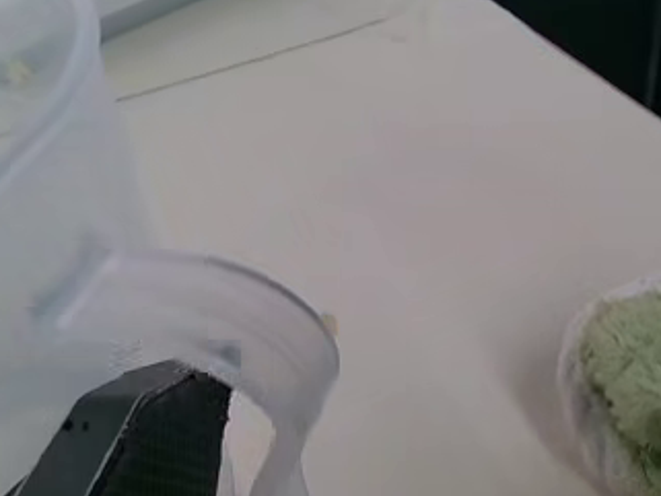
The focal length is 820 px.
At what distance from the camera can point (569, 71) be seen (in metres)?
0.299

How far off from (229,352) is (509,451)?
0.302 ft

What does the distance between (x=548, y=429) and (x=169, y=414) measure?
11.4 centimetres

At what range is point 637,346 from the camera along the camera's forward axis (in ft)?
0.478

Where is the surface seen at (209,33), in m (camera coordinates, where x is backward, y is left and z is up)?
(-0.338, 0.047, 0.083)

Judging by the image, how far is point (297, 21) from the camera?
13.41 inches

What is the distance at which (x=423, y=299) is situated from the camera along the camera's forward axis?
0.675 feet

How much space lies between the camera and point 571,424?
16.5 centimetres

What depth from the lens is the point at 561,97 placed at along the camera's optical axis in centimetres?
28.5

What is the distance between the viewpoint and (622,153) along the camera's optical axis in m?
0.254

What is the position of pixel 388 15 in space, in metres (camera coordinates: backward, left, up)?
(-0.341, -0.024, 0.093)

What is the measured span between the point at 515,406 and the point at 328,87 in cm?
15.8

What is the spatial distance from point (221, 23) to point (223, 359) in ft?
0.888

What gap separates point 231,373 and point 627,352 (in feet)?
0.275

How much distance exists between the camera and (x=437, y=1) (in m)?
0.350

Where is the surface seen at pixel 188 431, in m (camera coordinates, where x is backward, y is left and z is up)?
(-0.082, 0.014, -0.019)

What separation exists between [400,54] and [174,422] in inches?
10.09

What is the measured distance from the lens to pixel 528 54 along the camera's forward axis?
0.310 meters
